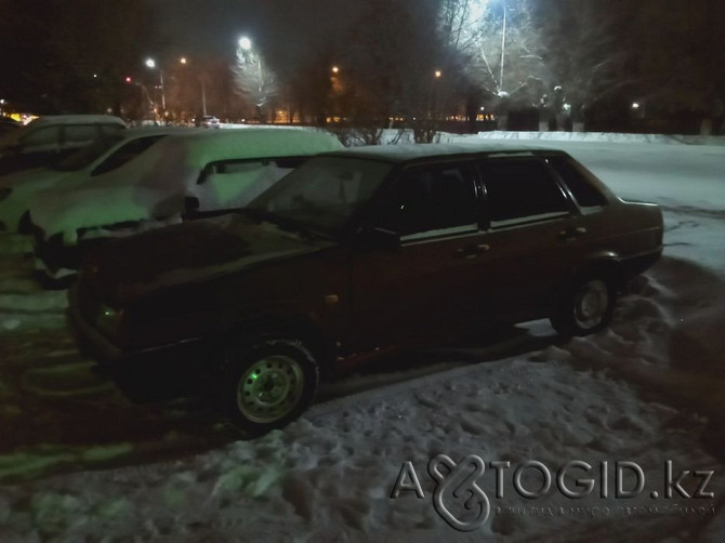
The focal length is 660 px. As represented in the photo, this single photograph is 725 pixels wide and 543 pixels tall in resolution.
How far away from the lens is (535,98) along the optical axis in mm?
39625

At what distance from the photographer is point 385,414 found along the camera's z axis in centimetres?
427

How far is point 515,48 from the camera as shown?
125 feet

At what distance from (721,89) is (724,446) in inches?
1331

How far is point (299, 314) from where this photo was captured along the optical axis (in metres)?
4.05

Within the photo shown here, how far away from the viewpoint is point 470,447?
12.5ft

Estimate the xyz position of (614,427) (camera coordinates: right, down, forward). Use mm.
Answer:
(1538, 956, 4027)

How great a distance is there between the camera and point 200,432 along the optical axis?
4164 millimetres

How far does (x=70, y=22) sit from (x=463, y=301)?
26.9 metres

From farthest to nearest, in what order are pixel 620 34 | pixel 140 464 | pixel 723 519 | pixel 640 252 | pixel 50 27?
pixel 620 34
pixel 50 27
pixel 640 252
pixel 140 464
pixel 723 519

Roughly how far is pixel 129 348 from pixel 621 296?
4685mm

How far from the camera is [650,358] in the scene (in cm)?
499

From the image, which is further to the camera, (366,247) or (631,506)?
(366,247)

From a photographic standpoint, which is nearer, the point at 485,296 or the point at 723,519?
the point at 723,519

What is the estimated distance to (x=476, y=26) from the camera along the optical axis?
3188 centimetres

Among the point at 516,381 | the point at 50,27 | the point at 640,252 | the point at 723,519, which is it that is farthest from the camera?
the point at 50,27

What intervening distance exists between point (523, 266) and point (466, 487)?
2.03 meters

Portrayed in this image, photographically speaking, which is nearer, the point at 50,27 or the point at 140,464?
the point at 140,464

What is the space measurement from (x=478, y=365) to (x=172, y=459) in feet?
7.77

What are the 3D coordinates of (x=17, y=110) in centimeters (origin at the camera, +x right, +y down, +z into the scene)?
(-1410, -657, 2695)

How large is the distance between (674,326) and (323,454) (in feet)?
11.1

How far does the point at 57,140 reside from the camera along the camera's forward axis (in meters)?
13.6

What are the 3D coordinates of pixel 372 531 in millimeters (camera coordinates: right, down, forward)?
(48, 1218, 3084)
